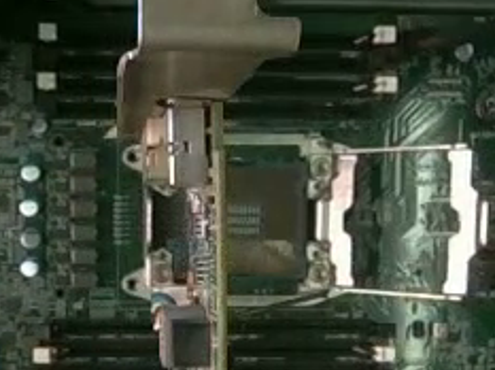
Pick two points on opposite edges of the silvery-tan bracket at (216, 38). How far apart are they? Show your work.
Actual size: about 2.4 cm
Edge pixels: (139, 38), (298, 38)
Size in pixels = 298 - 139 = 159 px
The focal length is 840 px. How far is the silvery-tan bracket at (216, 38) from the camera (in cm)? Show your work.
Distance from the camera = focal length * actual size / size in pixels = 840 * 2.4 / 159 = 12.7 cm
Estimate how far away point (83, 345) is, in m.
0.371
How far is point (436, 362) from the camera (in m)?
0.378
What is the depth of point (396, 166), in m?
0.370
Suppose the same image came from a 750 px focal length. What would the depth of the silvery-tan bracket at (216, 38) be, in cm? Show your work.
Distance from the camera = focal length * actual size / size in pixels = 750 * 2.4 / 159 = 11.3 cm
